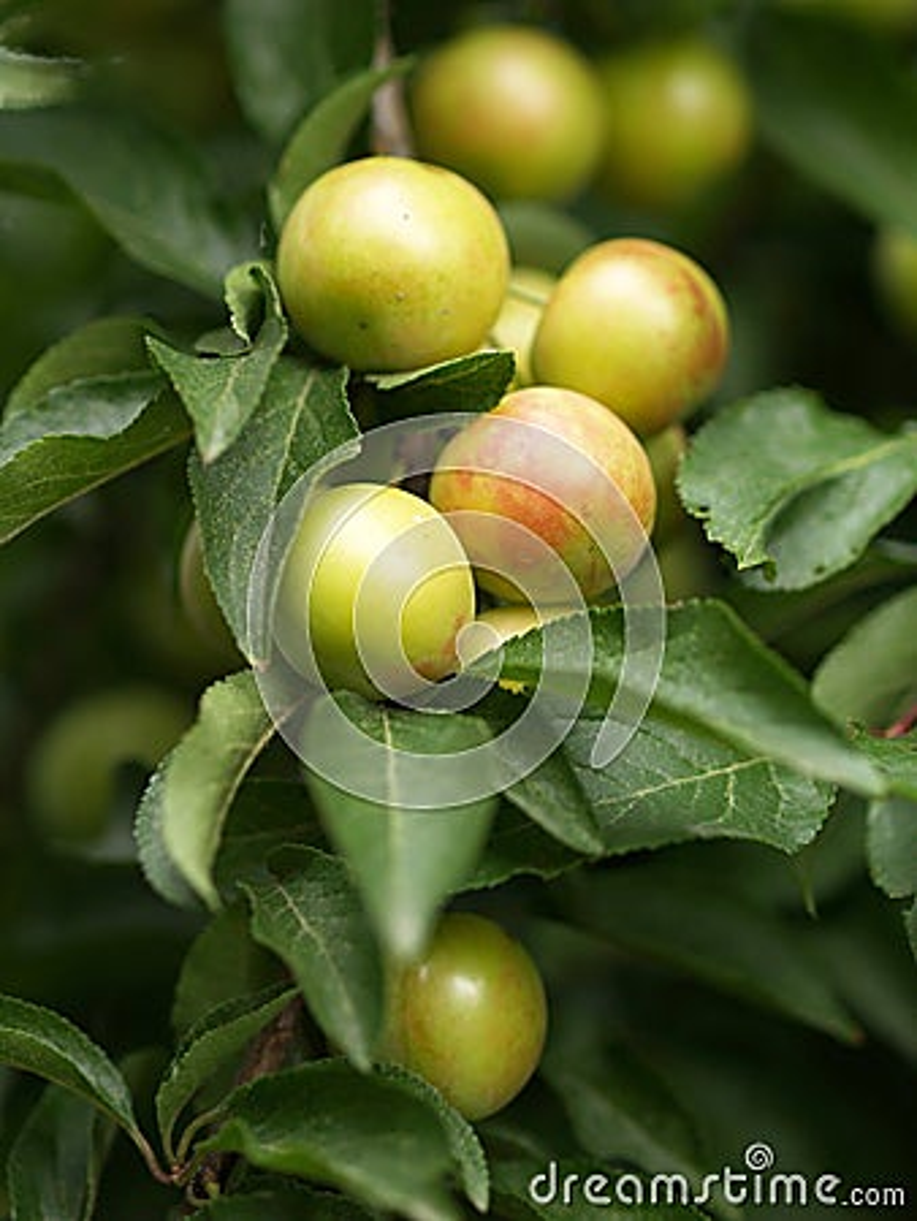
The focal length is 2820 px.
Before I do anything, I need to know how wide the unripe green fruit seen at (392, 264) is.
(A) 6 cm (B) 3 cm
(B) 3 cm
